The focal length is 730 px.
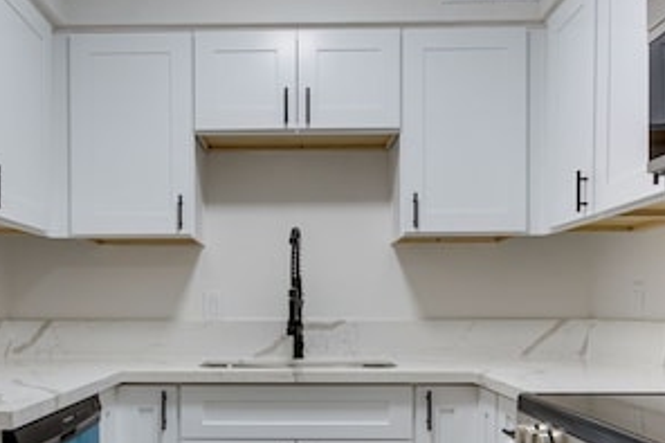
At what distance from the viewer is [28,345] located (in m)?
2.78

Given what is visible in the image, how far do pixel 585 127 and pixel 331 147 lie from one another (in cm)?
100

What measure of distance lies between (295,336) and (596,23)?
146 cm

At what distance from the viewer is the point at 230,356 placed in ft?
9.43

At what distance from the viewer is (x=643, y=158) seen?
196cm

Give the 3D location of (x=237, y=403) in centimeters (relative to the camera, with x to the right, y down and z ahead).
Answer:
(-32, 60, 231)

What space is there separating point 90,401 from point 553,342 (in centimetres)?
184

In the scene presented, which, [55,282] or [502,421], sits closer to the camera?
[502,421]

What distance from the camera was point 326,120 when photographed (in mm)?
2694

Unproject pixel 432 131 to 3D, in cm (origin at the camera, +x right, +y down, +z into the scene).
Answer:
(35, -31, 271)

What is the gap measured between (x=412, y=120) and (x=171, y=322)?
47.9 inches

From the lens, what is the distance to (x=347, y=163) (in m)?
3.02

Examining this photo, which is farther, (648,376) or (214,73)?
(214,73)

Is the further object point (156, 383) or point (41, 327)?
point (41, 327)

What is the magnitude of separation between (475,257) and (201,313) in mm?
1131

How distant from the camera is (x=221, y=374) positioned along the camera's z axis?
229cm

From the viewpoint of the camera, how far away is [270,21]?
8.89 ft

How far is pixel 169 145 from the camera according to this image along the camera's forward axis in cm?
266

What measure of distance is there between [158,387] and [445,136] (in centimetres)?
135

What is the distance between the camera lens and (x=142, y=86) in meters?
2.67

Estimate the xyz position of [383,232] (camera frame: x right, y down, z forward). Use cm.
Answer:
(20, 6, 299)
